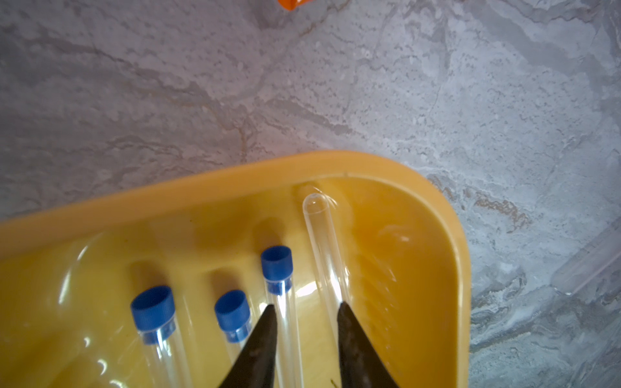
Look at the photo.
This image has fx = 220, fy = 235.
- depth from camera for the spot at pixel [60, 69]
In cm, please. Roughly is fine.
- 8 centimetres.
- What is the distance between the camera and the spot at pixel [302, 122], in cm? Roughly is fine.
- 11 centimetres.
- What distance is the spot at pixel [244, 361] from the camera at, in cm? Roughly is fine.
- 6 centimetres.
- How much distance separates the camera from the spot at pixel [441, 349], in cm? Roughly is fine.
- 8 centimetres.
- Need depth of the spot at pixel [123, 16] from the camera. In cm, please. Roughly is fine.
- 8 centimetres.
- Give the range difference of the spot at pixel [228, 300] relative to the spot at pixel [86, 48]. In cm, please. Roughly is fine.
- 3 centimetres.
